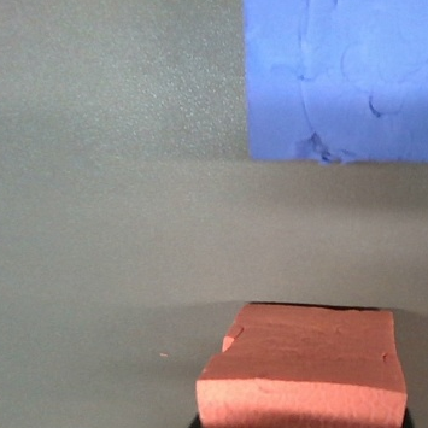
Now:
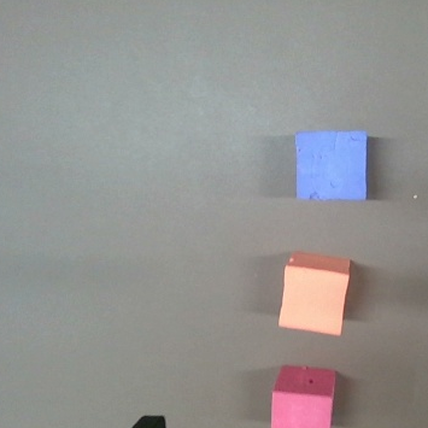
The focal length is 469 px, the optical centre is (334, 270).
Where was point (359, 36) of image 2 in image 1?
out of view
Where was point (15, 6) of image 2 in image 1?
out of view
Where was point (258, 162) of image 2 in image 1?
[150, 60]
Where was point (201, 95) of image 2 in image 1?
out of view
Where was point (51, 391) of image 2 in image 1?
out of view
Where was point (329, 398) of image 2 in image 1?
out of view
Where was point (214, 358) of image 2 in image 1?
out of view
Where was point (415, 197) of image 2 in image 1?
out of view
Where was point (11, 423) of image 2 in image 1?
out of view
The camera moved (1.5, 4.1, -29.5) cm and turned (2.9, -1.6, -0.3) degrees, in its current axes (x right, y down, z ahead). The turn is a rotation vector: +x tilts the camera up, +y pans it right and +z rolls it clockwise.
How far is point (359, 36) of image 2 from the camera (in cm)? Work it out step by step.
Match in image 1: out of view, so can't triangulate
Estimated depth ≈ 43.5 cm
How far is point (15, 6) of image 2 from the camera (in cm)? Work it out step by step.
Match in image 1: out of view, so can't triangulate
Estimated depth ≈ 44.4 cm
